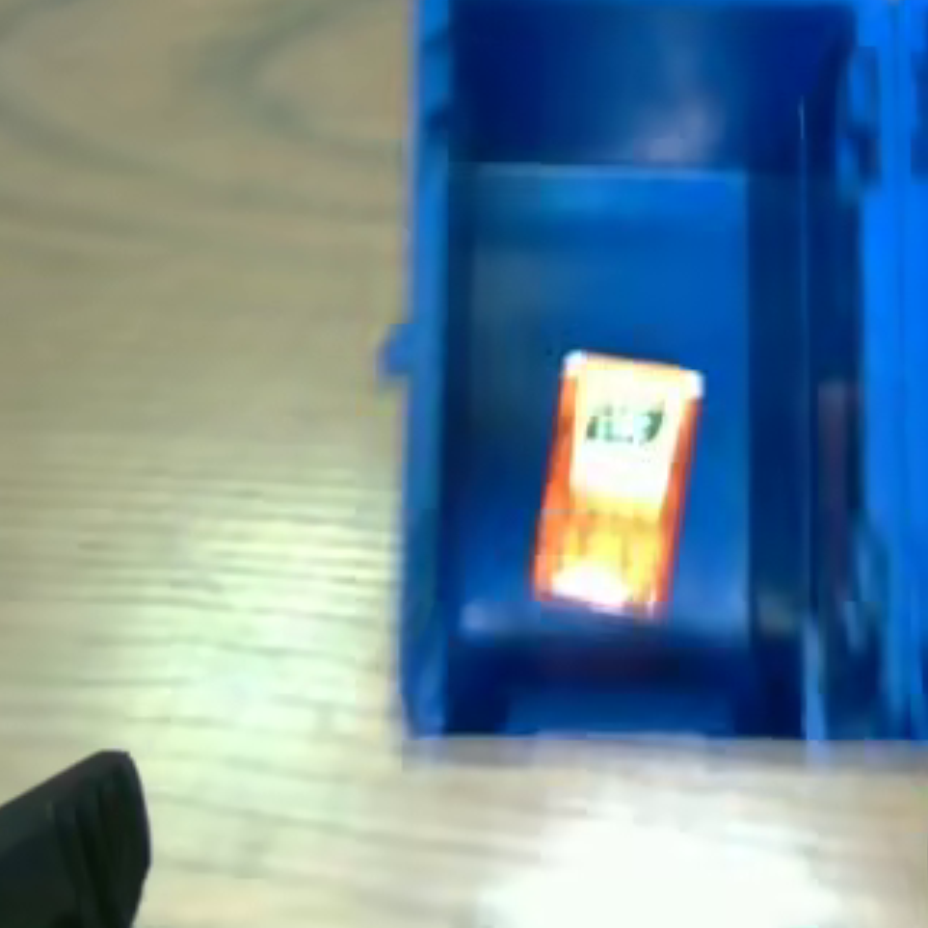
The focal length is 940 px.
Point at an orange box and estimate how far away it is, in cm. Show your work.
Pixel: (628, 400)
Edge pixels: (597, 609), (635, 364)
Size in pixels = sqrt((635 - 597)^2 + (609 - 364)^2) = 248 px
True size: about 5.7 cm
Distance = focal length * true size / size in pixels = 940 * 5.7 / 248 = 21.6 cm
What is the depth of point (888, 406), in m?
0.183
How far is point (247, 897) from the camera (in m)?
0.248
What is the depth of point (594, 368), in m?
0.217
